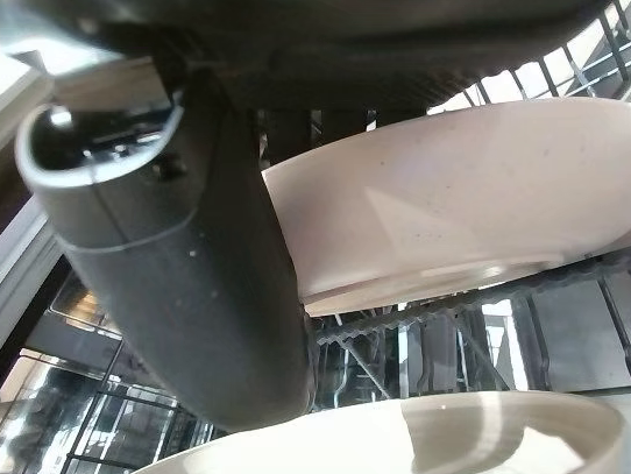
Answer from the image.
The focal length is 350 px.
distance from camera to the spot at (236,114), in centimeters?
6.3 centimeters
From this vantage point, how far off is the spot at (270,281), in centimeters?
7.0 centimeters
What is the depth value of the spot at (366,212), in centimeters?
8.4 centimeters
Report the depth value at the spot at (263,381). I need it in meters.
0.081 meters
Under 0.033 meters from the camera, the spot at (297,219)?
no
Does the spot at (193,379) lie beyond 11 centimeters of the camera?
no
